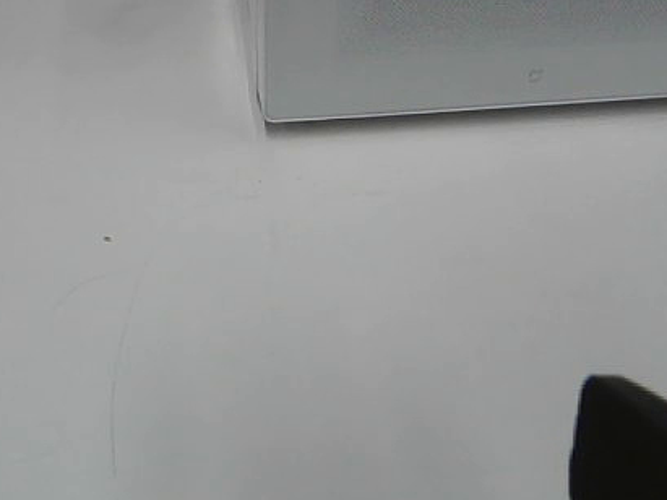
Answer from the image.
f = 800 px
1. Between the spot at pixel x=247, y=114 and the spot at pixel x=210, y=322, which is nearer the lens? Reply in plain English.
From the camera's viewpoint, the closer of the spot at pixel x=210, y=322 and the spot at pixel x=247, y=114 is the spot at pixel x=210, y=322.
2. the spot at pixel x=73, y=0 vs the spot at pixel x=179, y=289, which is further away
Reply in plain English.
For the spot at pixel x=73, y=0 versus the spot at pixel x=179, y=289, the deeper object is the spot at pixel x=73, y=0.
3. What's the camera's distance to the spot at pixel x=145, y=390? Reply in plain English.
The spot at pixel x=145, y=390 is at a depth of 415 mm.
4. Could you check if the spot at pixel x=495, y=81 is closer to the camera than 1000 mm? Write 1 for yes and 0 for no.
1
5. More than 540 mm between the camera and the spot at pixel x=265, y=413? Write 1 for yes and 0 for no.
0
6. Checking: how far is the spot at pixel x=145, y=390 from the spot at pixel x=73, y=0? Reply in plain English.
distance from the spot at pixel x=145, y=390 to the spot at pixel x=73, y=0 is roughly 383 mm
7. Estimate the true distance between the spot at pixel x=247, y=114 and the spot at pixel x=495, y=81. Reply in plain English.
The distance separating the spot at pixel x=247, y=114 and the spot at pixel x=495, y=81 is roughly 169 mm.
